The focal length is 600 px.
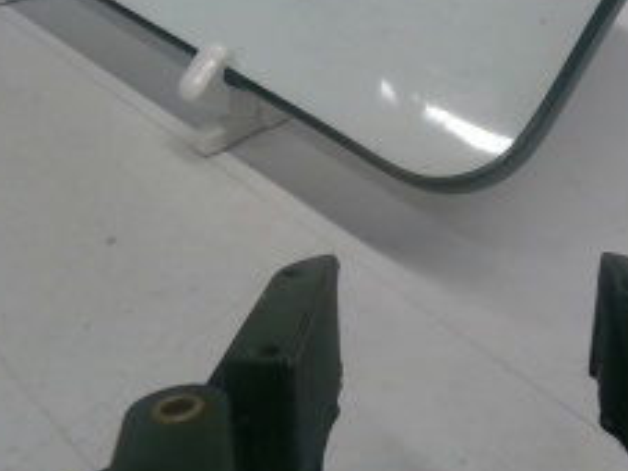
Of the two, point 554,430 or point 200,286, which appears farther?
point 200,286

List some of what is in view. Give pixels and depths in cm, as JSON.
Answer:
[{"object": "small white clip", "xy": [206, 78], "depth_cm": 21.7}]

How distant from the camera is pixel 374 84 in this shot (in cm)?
18.8

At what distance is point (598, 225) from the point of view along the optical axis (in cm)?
20.1

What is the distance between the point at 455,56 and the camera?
17.6cm

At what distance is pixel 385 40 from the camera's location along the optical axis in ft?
0.621

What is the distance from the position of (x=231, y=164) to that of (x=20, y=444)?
115 millimetres

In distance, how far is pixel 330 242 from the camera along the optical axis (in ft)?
0.669

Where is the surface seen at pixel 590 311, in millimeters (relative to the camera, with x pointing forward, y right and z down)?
(175, 86, 24)

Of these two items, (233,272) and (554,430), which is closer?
(554,430)

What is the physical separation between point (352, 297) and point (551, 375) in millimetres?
64

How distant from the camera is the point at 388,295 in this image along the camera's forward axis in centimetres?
18.7

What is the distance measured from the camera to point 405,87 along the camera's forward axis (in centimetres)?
18.3

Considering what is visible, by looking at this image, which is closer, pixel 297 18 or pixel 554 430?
pixel 554 430

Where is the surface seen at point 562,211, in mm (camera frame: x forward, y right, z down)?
(206, 90, -9)

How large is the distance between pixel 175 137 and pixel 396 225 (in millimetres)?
98

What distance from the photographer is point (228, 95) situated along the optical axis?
22.6 centimetres

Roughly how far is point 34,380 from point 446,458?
0.114 metres
